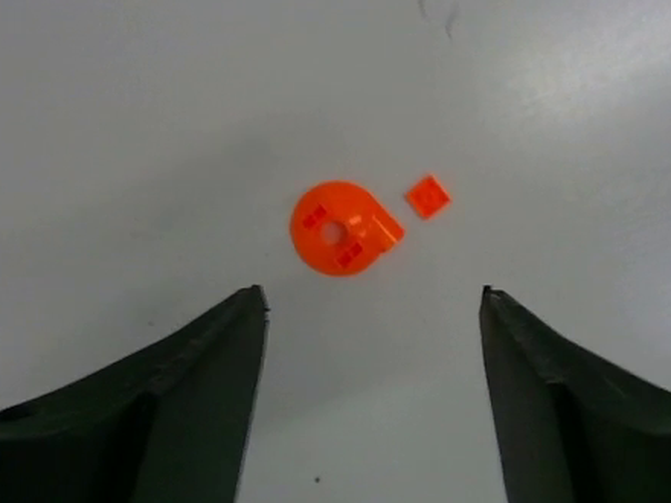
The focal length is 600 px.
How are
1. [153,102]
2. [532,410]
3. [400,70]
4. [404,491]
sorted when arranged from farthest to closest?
1. [404,491]
2. [153,102]
3. [400,70]
4. [532,410]

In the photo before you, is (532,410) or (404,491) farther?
(404,491)

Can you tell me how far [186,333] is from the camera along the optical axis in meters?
0.12

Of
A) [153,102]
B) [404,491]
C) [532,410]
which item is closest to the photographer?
[532,410]

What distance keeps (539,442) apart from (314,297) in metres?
0.22

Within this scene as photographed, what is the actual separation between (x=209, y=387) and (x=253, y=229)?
195mm

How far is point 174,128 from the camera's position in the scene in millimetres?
295

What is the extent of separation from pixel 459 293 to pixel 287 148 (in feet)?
0.36

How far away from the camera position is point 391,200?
28.6cm

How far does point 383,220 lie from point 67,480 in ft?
0.75

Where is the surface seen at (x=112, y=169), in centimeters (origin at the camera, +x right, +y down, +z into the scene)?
(-10.9, -4.0, 30.4)

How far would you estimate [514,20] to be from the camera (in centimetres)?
26.0

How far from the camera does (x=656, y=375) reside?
283mm

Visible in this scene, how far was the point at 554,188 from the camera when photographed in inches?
10.73

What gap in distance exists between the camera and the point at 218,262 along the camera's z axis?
1.003 ft

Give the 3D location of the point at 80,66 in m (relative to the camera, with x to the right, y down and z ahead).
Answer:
(-0.122, -0.089, 0.296)

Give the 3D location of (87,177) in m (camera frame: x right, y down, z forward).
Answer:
(-0.122, -0.037, 0.307)

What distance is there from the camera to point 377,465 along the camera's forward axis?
1.036ft

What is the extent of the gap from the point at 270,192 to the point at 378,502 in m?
0.17

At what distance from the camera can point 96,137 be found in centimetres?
30.2

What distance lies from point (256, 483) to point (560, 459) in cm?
28.0

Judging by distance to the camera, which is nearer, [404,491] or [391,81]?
[391,81]

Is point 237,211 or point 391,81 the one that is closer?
point 391,81
